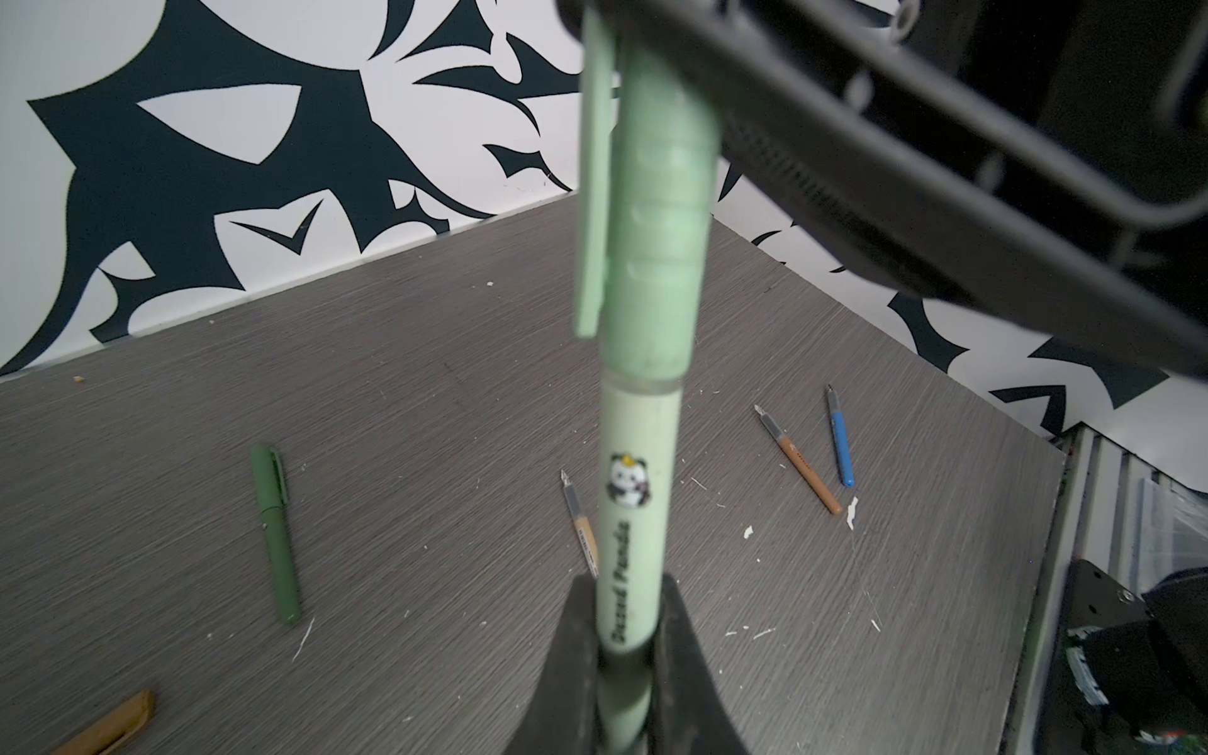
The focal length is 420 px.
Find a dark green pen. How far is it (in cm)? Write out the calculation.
Location: (266, 462)
Edge pixels: (263, 444), (291, 625)
Size in the image = √((291 - 263)² + (625 - 444)²) = 183 px
Physical size ≈ 13.6 cm
Distance = focal length × physical size / size in the image = 420 × 13.6 / 183 = 31.2 cm
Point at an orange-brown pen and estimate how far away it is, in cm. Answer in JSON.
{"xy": [765, 418], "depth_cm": 45.0}
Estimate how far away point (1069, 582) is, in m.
0.386
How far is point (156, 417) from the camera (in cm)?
35.4
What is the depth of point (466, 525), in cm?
34.0
